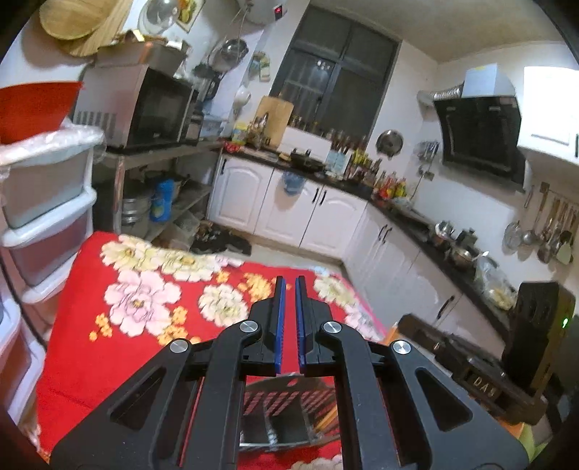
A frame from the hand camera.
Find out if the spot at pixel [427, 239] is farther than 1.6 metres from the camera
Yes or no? no
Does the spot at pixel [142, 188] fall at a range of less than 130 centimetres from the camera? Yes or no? yes
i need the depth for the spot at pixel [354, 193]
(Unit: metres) 1.764 metres
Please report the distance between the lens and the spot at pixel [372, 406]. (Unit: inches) 1.6 inches
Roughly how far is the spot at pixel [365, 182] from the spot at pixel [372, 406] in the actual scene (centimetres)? 227.2 centimetres
